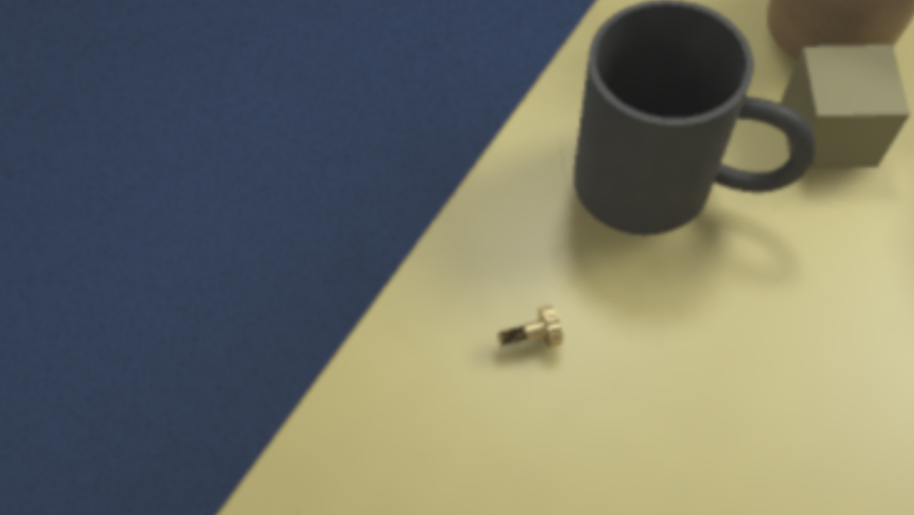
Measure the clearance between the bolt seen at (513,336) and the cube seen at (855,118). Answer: 0.15 meters.
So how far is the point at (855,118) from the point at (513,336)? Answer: 0.19 meters.
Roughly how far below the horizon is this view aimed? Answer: 59°.
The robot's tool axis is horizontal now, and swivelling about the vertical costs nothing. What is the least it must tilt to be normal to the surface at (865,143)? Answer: 0°.
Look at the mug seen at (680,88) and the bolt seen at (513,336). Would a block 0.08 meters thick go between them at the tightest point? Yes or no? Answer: No.
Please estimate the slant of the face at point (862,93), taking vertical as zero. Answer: 90°.
